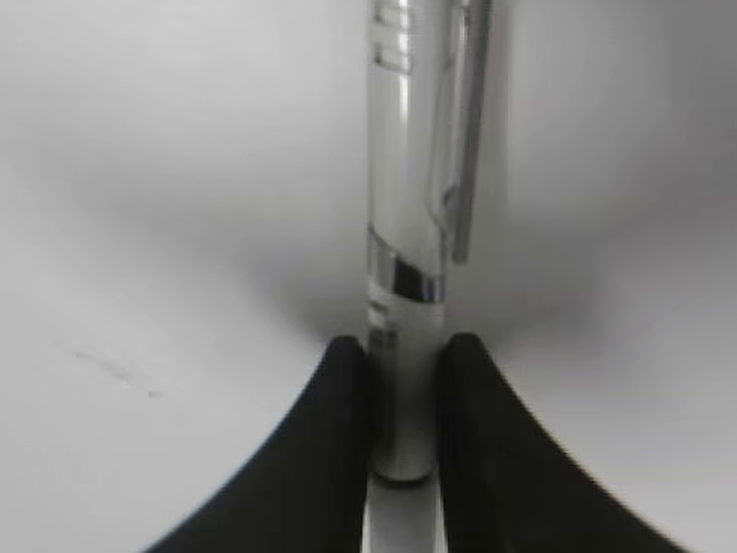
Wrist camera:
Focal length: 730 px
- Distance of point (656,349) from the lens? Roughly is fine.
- 13 cm.
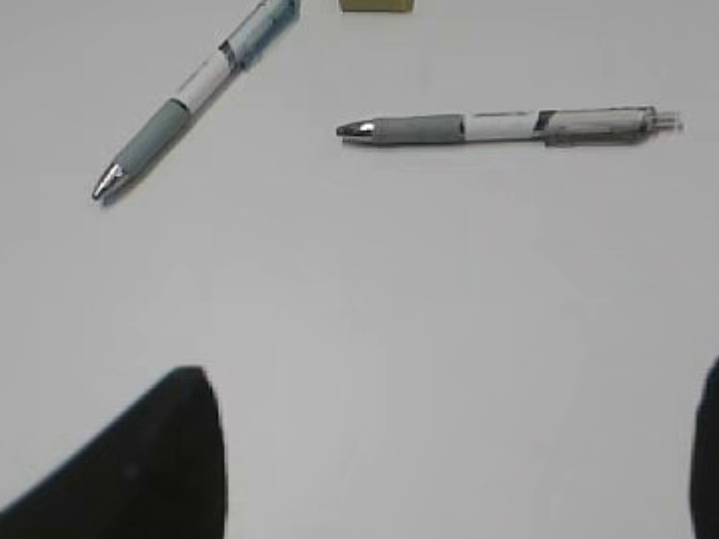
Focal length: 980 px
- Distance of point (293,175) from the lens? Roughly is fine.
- 41 cm.
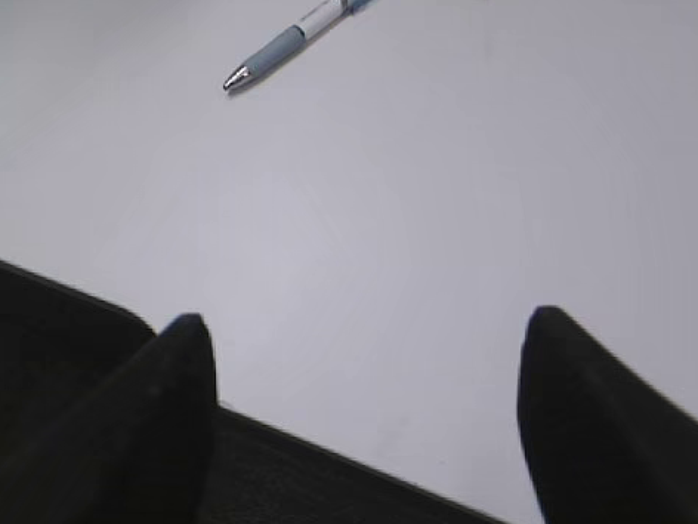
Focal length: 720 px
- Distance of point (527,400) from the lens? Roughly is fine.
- 12 cm.
